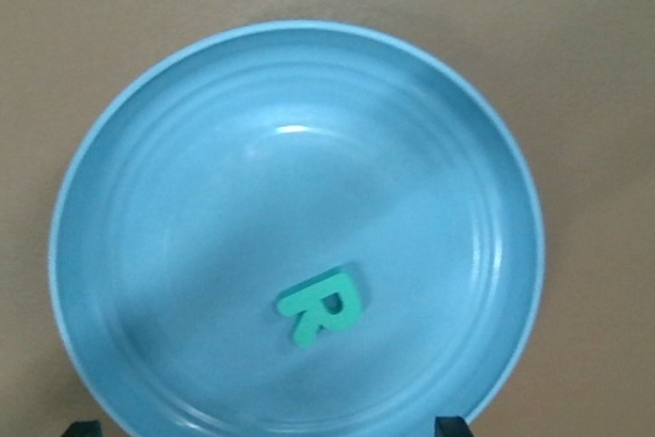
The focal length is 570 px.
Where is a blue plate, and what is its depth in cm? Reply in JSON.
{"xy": [296, 251], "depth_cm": 24.4}
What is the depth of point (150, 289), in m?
0.24
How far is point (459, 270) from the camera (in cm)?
24.8
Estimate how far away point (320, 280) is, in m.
0.24
